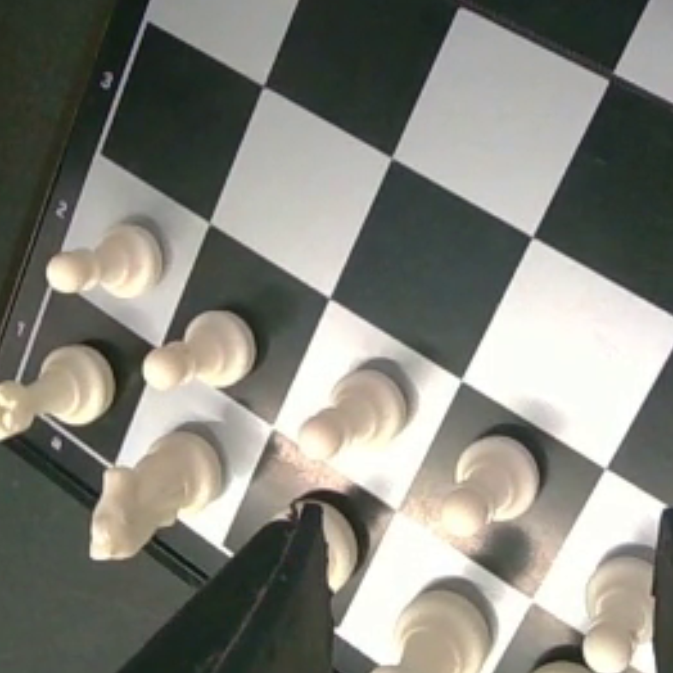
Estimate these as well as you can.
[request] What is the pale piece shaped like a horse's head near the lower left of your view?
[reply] A white chess knight
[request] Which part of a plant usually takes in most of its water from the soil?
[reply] The roots usually take in most of a plant's water from the soil.
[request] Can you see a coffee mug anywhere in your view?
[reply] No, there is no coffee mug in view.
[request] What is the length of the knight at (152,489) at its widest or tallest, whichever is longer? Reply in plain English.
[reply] About 3.1 cm, I think.
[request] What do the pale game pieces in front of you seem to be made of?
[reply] They seem to be made of smooth cream-coloured plastic.
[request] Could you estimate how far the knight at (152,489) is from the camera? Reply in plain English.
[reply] About 20.0 cm.
